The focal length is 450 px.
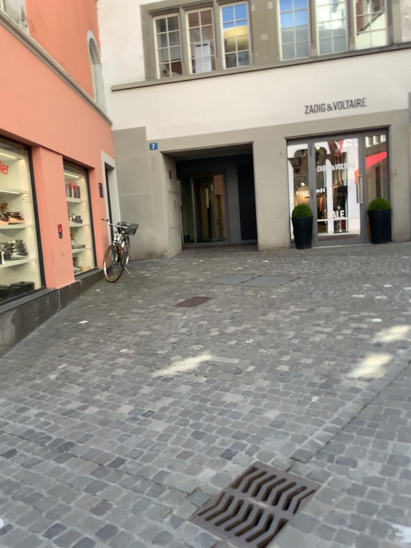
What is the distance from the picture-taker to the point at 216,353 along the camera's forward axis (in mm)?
4023

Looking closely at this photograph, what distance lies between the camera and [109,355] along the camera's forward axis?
425 cm

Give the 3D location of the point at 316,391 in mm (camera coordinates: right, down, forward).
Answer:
(750, 810, 3082)

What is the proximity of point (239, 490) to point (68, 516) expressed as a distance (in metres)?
0.80

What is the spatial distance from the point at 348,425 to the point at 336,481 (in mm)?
520

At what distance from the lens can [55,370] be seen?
13.1ft

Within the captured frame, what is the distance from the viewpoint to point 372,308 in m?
4.86

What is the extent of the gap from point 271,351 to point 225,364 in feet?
1.49

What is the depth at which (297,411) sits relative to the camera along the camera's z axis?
112 inches

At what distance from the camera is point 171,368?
149 inches

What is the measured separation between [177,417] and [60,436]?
0.74 meters

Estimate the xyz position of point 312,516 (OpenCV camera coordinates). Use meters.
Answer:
(0.46, 1.04, 1.95)

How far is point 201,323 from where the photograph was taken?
195 inches

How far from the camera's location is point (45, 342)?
4.78m

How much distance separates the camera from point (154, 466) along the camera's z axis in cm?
242

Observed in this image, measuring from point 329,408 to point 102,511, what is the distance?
1474mm

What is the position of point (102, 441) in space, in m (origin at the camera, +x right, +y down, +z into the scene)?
(-0.62, 1.01, 2.73)
